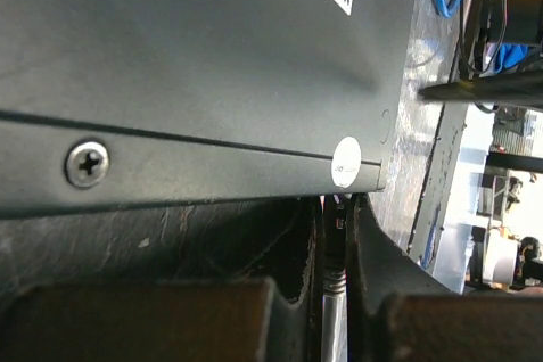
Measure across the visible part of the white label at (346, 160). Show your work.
Physical size ≈ 1.3 cm
Endpoints: (343, 187), (349, 136)
Size in pixels = √((349 − 343)² + (187 − 136)²) = 51 px
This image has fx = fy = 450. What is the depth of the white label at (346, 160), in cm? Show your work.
Depth = focal length × physical size / size in pixels = 450 × 1.3 / 51 = 11.5 cm
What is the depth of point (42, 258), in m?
0.068
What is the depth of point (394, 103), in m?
0.144
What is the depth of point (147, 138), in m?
0.054
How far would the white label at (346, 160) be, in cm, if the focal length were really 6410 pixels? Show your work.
Depth = focal length × physical size / size in pixels = 6410 × 1.3 / 51 = 163.4 cm
